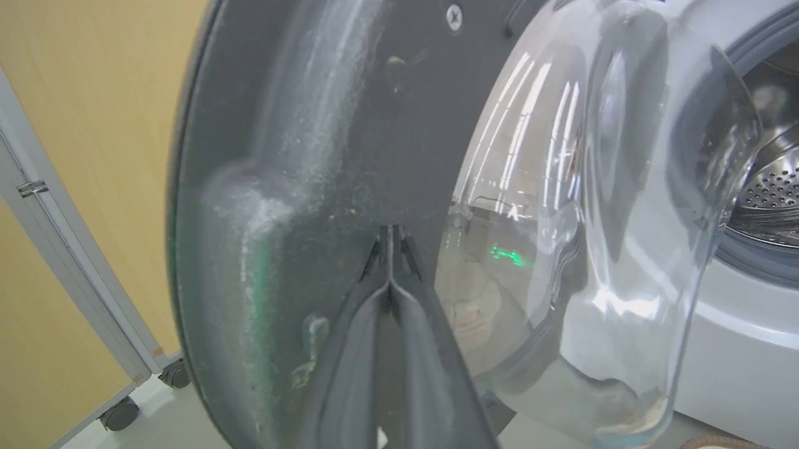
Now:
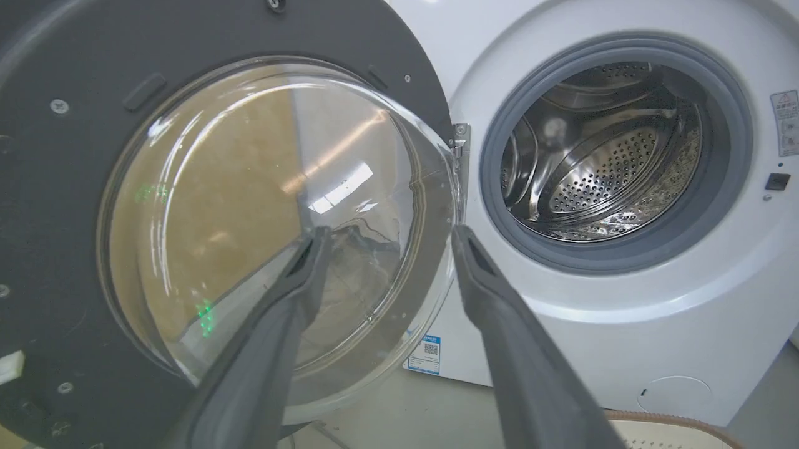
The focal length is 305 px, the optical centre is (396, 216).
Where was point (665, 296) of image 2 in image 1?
out of view
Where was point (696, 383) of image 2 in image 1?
out of view
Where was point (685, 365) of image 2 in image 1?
out of view
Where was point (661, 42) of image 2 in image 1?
out of view
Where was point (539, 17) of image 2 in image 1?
out of view
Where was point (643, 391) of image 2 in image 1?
out of view
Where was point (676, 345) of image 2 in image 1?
out of view
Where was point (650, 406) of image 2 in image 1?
out of view
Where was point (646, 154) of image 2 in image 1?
out of view
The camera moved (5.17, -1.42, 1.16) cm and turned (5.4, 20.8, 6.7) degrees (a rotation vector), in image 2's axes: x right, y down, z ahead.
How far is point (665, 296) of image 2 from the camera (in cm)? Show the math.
Match in image 1: out of view, so can't triangulate
Depth ≈ 44.8 cm
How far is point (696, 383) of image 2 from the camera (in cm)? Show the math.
Match in image 1: out of view, so can't triangulate
Depth ≈ 47.4 cm
